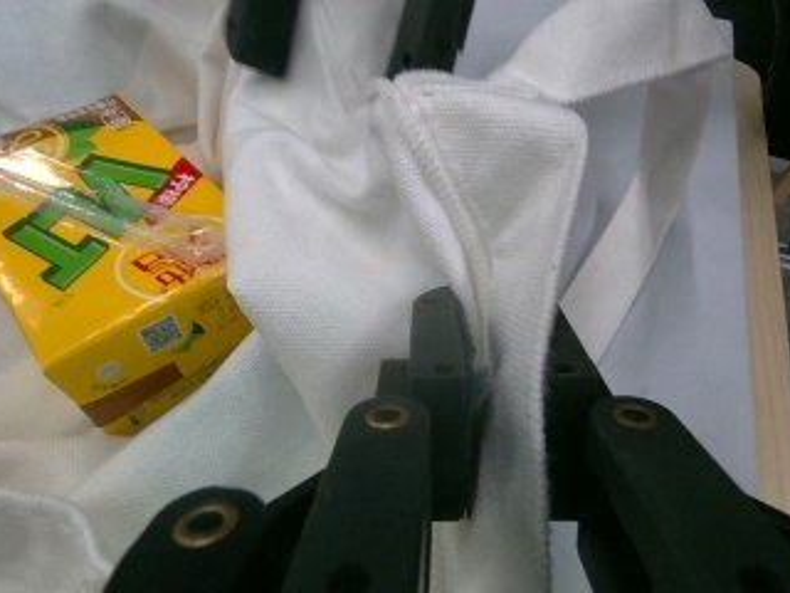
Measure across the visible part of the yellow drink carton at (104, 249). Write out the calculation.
Actual size ≈ 6.3 cm
Edges: (10, 307), (213, 184)
Size in the image = √((213 - 10)² + (307 - 184)²) = 237 px
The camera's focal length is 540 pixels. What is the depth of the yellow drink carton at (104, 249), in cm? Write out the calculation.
Distance = focal length × actual size / size in the image = 540 × 6.3 / 237 = 14.4 cm
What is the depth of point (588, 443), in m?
0.07
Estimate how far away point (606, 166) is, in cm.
26.3
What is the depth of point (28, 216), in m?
0.15
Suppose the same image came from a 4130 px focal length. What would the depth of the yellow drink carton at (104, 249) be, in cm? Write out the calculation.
Distance = focal length × actual size / size in the image = 4130 × 6.3 / 237 = 109.8 cm
